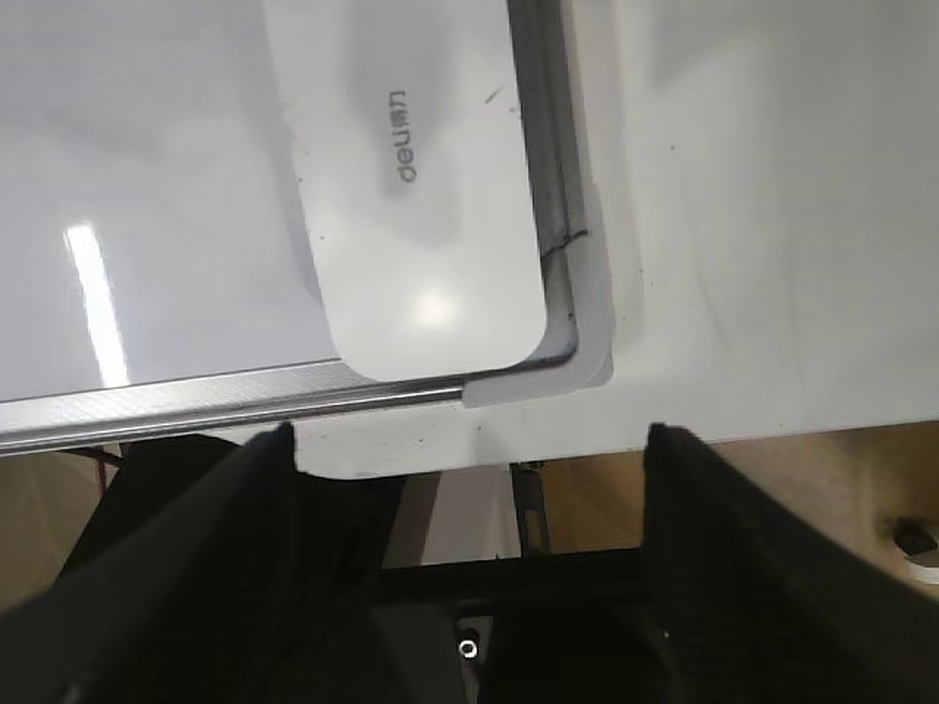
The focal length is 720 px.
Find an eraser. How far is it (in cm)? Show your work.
Pixel: (417, 204)
Edge pixels: (300, 194), (527, 168)
Apparent span = √((527 − 300)² + (194 − 168)²) = 228 px
True span ≈ 6.0 cm
Depth = focal length × true span ÷ apparent span = 720 × 6.0 ÷ 228 = 18.9 cm
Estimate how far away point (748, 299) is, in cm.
23.0
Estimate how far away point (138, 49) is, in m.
0.217
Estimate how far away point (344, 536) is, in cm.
27.0
